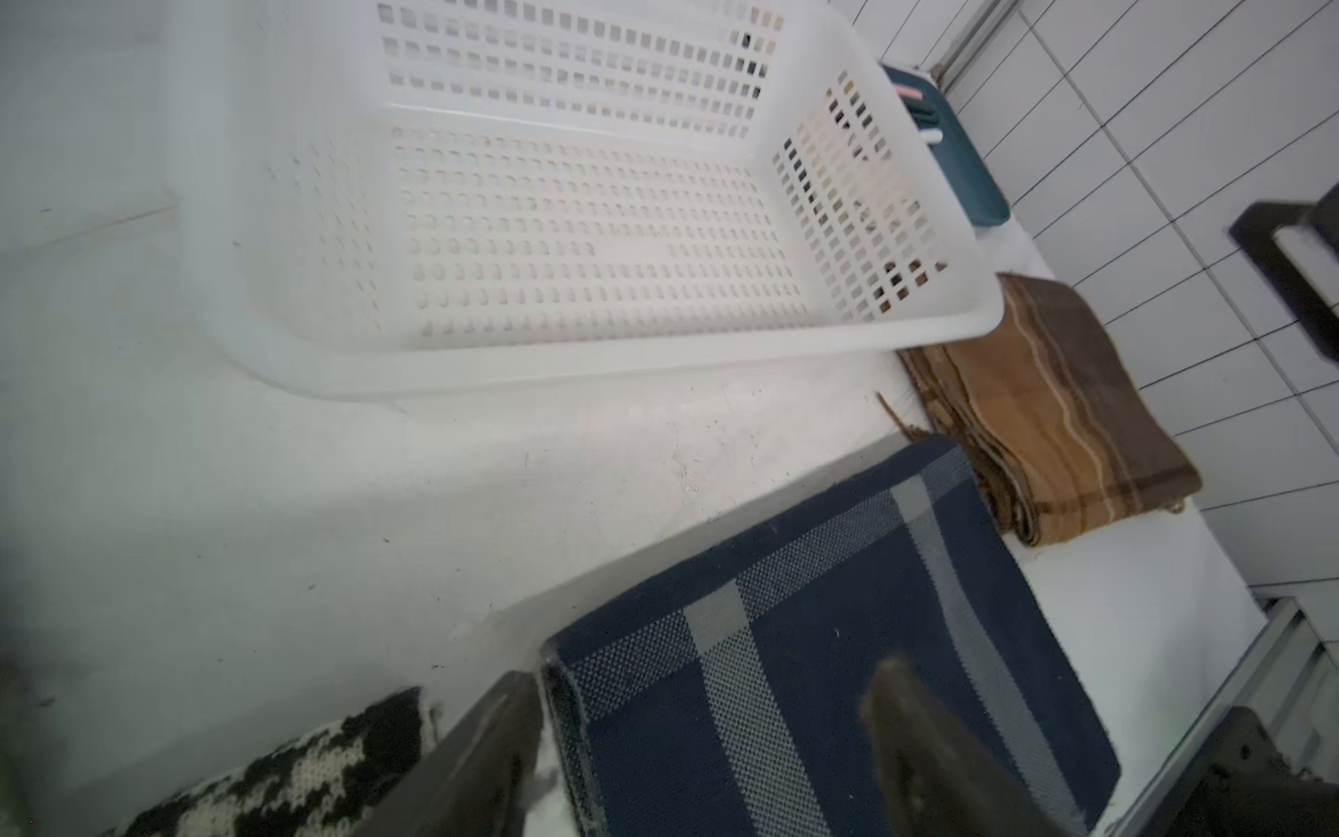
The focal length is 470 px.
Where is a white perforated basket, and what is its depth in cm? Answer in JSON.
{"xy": [579, 363], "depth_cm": 15.1}
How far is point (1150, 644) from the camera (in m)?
0.38
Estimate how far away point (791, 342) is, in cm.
19.2
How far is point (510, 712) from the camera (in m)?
0.09
